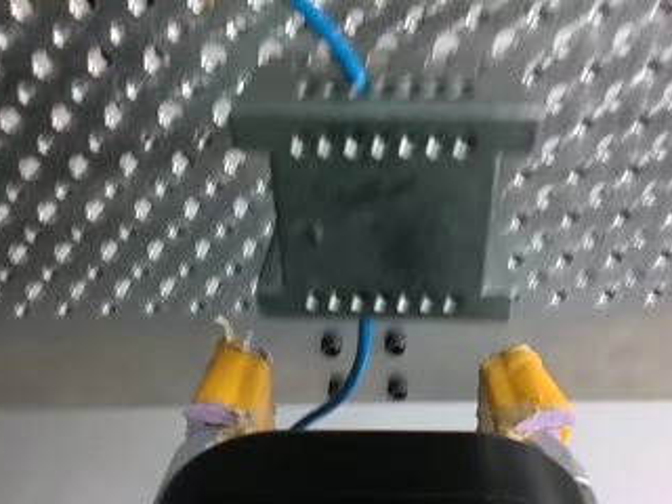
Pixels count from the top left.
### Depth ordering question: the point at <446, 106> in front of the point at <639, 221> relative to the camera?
Yes

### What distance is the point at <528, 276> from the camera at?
26.4 cm

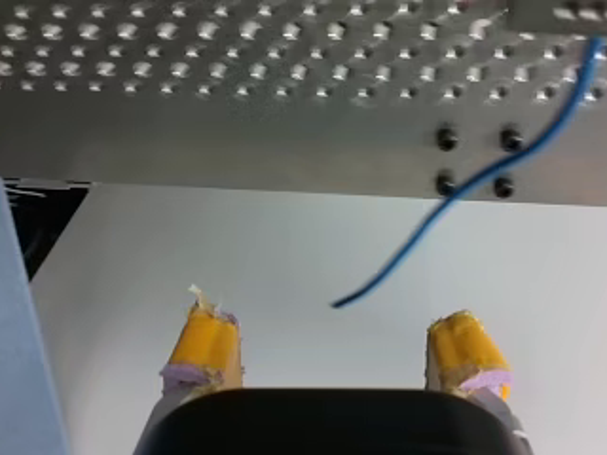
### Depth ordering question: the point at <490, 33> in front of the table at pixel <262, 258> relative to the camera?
Yes

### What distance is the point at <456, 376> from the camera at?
11.7 cm

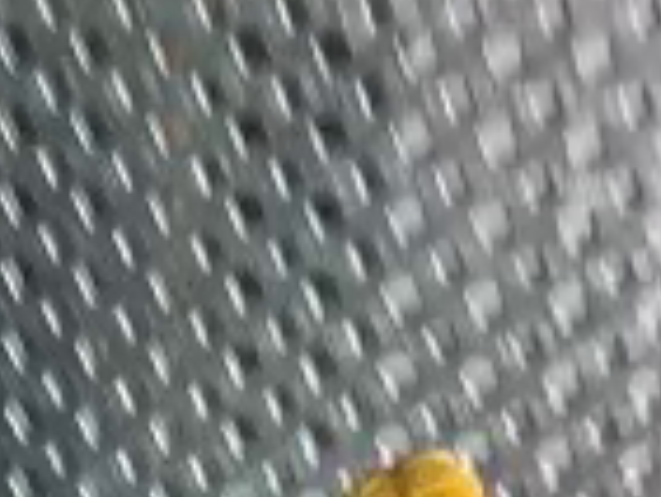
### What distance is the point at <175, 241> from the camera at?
36.4 cm

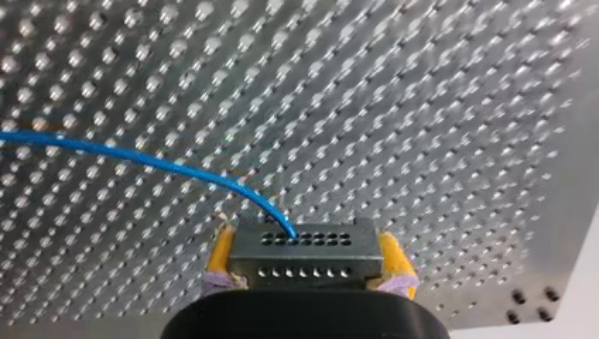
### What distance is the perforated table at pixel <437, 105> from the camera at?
27.8 cm

